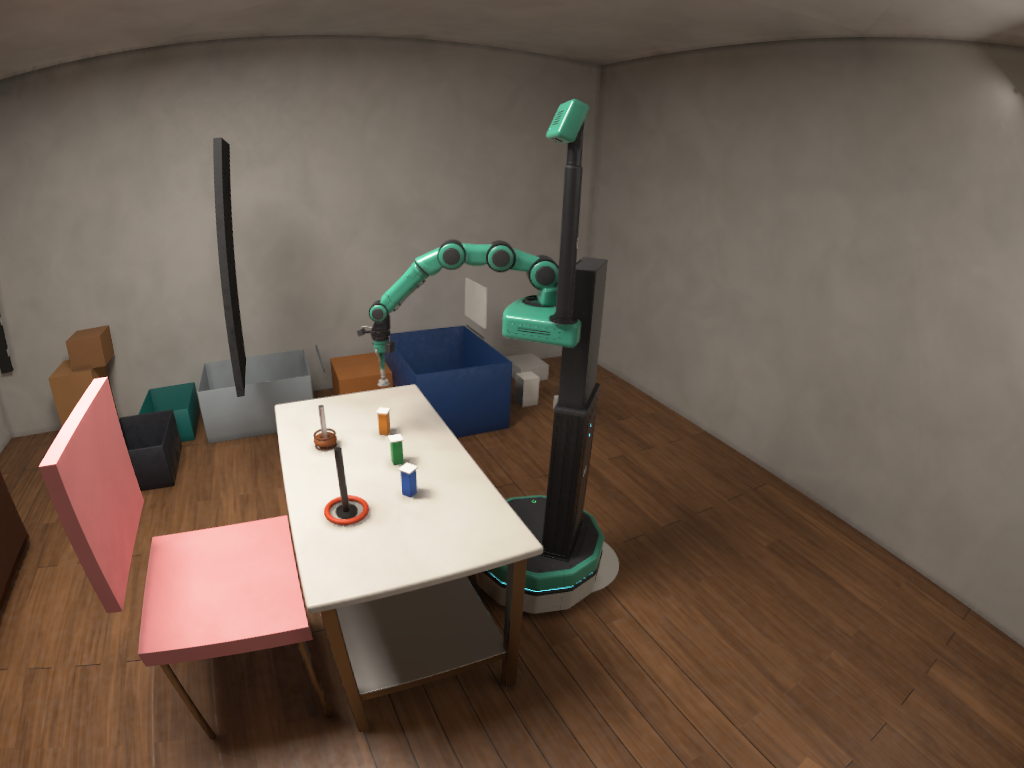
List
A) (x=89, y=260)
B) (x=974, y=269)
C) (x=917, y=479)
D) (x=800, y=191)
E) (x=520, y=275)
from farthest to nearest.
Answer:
(x=520, y=275) → (x=89, y=260) → (x=800, y=191) → (x=917, y=479) → (x=974, y=269)

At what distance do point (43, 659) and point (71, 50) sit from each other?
339.8 centimetres

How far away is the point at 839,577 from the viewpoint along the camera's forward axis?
7.013 feet

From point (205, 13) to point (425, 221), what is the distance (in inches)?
87.81

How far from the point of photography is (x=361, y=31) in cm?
291.4

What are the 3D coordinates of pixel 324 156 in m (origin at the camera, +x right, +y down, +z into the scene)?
(-1.328, -1.612, 3.279)

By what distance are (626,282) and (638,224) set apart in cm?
50.3

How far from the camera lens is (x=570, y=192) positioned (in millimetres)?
1407

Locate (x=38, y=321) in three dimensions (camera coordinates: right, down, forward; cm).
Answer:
(-345.1, -45.5, 265.7)

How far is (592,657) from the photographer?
5.913 ft

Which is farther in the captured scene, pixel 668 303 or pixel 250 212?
pixel 668 303

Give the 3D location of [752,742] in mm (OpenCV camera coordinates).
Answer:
(846, 1262, 1388)

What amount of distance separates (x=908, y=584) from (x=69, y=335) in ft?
18.20

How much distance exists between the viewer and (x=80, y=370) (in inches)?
106.54

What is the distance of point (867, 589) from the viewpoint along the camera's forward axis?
2034 mm

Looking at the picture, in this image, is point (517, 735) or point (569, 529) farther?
point (569, 529)

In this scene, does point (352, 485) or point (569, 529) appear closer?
point (352, 485)

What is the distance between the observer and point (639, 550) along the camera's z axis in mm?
2400

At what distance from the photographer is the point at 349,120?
325.2cm

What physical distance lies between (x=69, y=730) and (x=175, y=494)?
1590 mm

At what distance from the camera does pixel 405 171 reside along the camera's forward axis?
3.59m

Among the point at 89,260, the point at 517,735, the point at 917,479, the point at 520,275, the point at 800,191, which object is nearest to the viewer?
the point at 517,735

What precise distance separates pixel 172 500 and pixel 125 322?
1.51m
